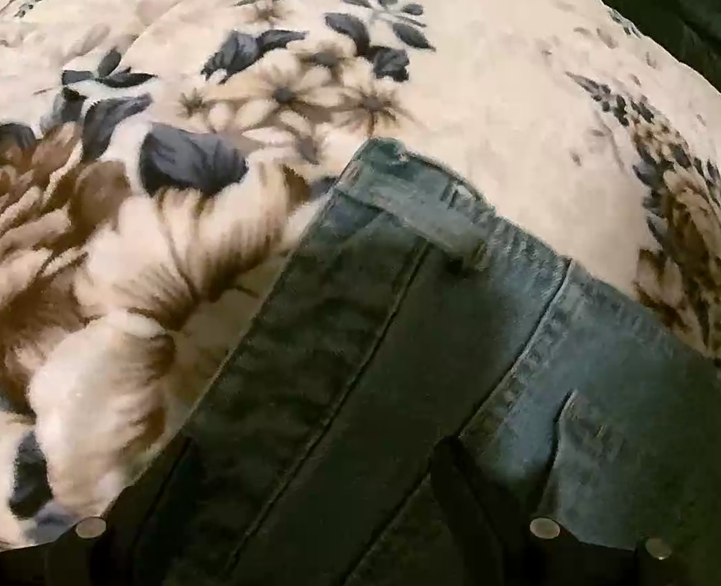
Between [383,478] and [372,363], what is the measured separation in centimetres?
3.5

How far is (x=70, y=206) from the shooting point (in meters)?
0.14

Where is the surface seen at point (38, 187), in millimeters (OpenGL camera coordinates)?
(-141, 51, -143)

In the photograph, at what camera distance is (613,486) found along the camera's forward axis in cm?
12.9

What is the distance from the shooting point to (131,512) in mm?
69

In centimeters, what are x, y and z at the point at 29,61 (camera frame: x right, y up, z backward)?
(-20.4, 15.8, -17.6)

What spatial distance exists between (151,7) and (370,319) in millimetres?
239

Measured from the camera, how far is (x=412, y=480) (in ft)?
0.39

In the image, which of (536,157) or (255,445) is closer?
(255,445)

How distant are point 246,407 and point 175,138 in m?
0.12

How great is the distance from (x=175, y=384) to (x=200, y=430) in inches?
1.02

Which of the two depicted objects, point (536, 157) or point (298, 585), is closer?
point (298, 585)

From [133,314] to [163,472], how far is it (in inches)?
2.89

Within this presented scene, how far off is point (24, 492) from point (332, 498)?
11.8 cm

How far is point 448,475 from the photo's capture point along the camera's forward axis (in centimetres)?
9.7

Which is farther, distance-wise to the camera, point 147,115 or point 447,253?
point 147,115

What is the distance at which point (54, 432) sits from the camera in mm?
118

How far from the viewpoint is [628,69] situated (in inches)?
9.83

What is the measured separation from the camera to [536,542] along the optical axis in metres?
0.07

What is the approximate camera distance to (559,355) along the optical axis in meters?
0.14

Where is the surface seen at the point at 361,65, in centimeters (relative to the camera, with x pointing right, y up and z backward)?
(0.3, 11.5, -19.1)

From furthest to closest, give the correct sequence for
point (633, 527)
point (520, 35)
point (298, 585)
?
point (520, 35) → point (633, 527) → point (298, 585)

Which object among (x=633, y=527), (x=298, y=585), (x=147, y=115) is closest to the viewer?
(x=298, y=585)
